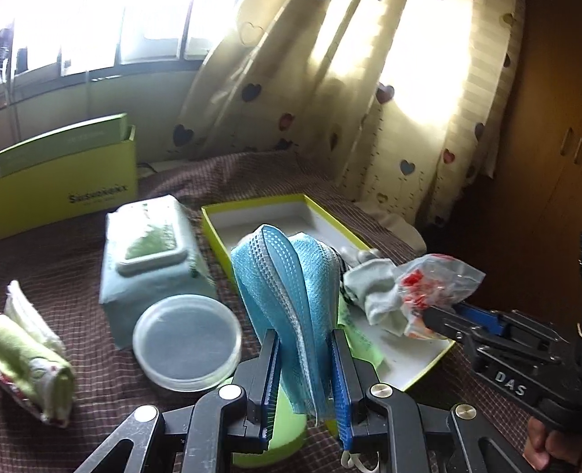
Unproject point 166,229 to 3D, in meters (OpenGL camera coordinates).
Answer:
(-0.110, 0.008, -0.231)

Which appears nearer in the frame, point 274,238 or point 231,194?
point 274,238

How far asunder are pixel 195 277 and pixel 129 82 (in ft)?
1.662

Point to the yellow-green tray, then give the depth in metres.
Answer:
[428,367], 0.193 metres

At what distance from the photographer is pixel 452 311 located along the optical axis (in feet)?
0.600

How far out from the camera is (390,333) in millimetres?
256

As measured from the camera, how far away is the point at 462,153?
2.518 ft

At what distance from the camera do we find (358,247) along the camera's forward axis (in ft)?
1.092

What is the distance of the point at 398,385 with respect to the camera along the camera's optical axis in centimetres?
20.8

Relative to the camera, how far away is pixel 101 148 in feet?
1.000

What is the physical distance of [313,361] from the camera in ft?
0.318

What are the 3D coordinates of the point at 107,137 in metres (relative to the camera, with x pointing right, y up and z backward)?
(-0.249, 0.142, -0.304)

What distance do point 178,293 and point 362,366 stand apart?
0.156 m

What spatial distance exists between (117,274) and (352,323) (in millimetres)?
216

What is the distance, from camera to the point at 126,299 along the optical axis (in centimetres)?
17.9

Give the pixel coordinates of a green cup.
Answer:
(276, 435)

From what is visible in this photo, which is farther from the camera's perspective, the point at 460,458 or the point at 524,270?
the point at 524,270

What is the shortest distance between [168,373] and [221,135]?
0.532 meters

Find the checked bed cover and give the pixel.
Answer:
(54,452)

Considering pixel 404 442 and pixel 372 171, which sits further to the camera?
pixel 372 171
